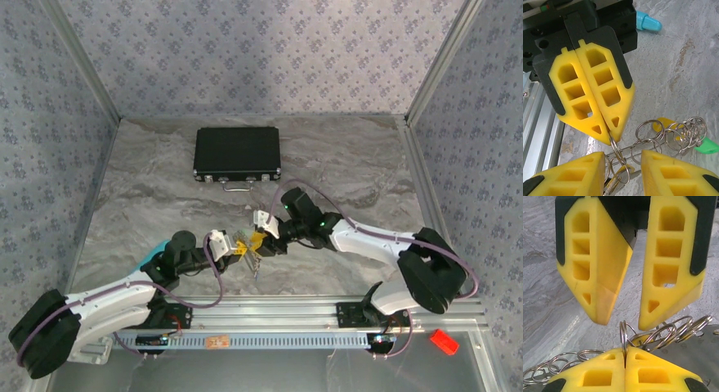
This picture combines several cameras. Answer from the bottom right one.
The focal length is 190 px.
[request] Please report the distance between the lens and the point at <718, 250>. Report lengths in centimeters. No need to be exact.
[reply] 34 centimeters
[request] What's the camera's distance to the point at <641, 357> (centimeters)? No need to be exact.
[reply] 8 centimeters
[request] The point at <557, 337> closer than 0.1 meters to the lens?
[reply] No
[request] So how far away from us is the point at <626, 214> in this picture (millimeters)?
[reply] 125 millimeters
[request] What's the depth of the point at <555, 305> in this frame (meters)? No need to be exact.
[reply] 0.27 meters
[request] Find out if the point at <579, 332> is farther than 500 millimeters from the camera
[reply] No
